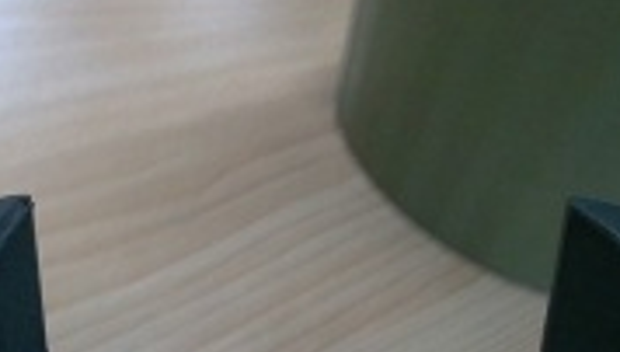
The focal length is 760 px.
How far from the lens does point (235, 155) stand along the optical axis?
0.834 feet

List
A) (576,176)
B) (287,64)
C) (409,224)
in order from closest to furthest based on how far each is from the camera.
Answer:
(576,176) < (409,224) < (287,64)

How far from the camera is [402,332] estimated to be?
0.21 meters

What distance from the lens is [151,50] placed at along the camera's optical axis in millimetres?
289

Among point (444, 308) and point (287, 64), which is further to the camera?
point (287, 64)

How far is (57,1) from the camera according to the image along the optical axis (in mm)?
299

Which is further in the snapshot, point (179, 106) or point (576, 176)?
point (179, 106)

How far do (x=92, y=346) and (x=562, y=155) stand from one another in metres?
0.13

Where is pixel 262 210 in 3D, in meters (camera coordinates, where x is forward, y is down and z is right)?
(0.237, 0.011, -0.015)

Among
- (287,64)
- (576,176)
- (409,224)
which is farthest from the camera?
(287,64)

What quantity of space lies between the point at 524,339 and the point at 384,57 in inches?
3.71

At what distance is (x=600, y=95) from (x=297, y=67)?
5.28 inches

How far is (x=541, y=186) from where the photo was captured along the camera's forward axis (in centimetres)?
21.5

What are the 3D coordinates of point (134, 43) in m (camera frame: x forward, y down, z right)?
(0.289, -0.049, -0.067)

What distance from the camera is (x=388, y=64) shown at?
0.780ft

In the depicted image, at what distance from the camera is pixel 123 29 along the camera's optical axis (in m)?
0.29

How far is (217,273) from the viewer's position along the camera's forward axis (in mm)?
214

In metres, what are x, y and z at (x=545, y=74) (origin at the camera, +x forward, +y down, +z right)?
(0.197, -0.024, 0.058)

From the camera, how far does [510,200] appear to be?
222 mm

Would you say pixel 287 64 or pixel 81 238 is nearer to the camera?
pixel 81 238

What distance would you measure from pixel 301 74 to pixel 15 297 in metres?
0.21

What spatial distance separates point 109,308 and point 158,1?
15.9cm

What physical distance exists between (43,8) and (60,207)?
4.28 inches
